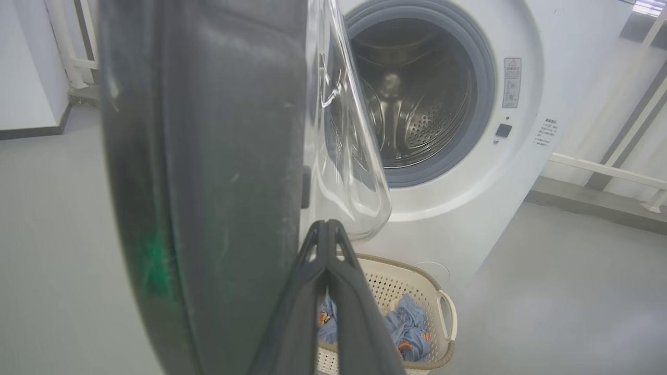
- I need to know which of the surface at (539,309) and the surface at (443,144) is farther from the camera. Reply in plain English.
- the surface at (539,309)
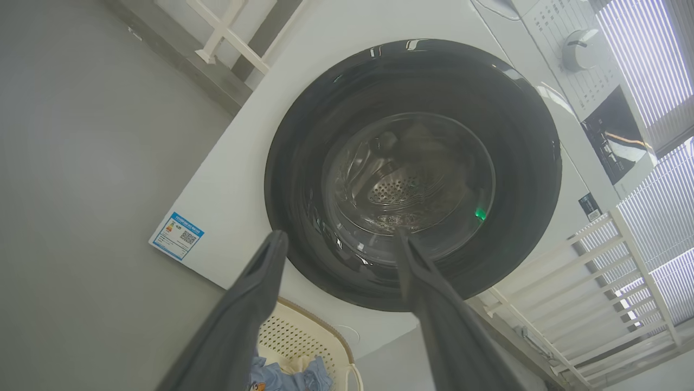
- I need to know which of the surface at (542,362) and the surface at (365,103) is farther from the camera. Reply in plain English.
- the surface at (542,362)
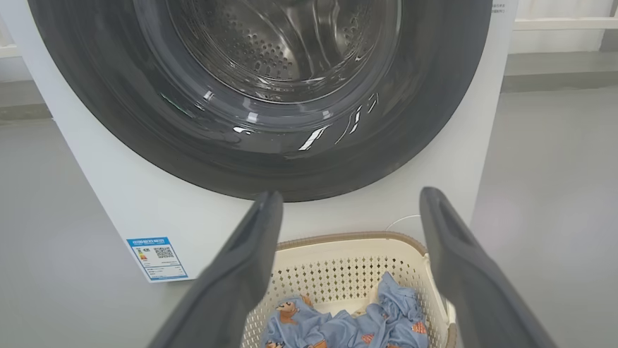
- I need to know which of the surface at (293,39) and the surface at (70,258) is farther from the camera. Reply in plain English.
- the surface at (70,258)
